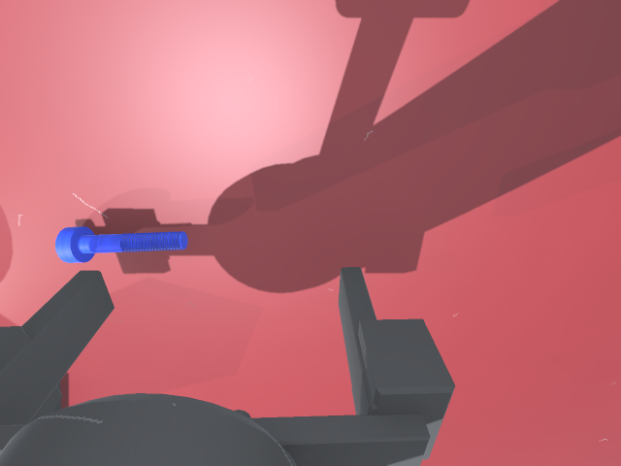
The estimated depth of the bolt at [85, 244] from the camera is 12.7 cm.
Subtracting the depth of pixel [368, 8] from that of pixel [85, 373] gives 8.7 cm.
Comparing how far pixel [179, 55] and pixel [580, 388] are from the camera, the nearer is pixel [179, 55].
